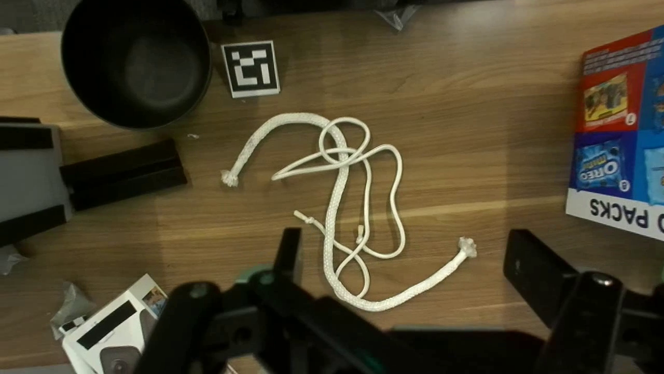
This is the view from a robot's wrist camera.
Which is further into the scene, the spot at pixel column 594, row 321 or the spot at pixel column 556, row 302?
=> The spot at pixel column 556, row 302
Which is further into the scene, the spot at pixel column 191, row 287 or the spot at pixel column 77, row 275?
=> The spot at pixel column 77, row 275
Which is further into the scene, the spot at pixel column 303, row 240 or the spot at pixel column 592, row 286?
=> The spot at pixel column 303, row 240
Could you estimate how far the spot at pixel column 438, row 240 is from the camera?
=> Approximately 56.8 centimetres
